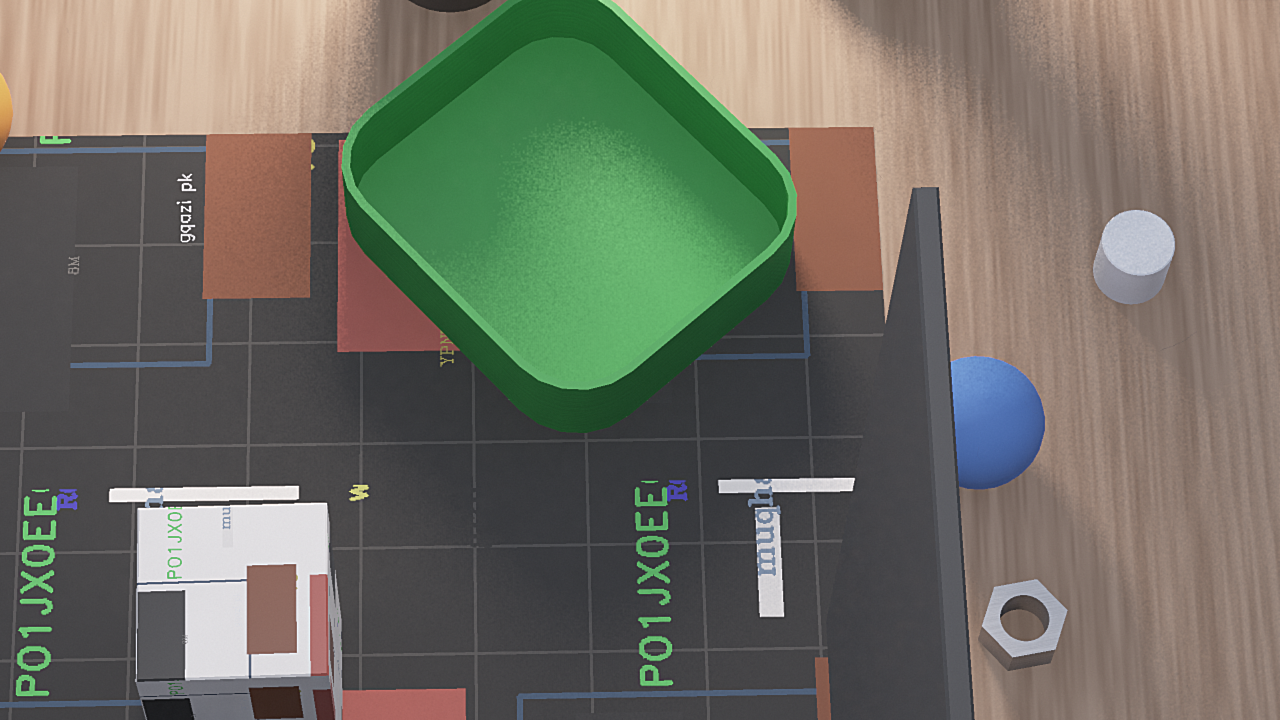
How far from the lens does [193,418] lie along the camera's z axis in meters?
1.645

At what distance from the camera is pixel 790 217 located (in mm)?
1642

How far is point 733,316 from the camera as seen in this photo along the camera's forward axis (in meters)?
1.658

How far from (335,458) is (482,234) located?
0.404 feet

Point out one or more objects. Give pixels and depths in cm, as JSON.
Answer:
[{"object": "ball", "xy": [994, 421], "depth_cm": 159.5}, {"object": "nut", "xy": [1030, 602], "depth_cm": 160.9}]

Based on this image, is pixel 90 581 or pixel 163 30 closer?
pixel 90 581

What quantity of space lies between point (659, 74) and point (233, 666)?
37.2 cm

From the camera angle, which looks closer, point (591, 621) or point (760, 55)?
point (591, 621)

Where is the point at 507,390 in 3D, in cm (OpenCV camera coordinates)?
(-5.7, 1.3, 164.6)

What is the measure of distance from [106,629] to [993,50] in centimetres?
47.9

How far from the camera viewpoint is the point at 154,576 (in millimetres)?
1476

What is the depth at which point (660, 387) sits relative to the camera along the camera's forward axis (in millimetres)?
1655

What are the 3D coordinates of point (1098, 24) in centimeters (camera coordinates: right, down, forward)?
(20.9, -15.3, 174.0)

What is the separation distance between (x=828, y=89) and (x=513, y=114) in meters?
0.143

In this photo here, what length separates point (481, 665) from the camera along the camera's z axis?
63.04 inches

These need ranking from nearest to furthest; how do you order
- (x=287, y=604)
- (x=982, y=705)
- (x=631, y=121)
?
(x=287, y=604), (x=982, y=705), (x=631, y=121)

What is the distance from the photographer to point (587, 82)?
1.716m

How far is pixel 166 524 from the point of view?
1485 millimetres
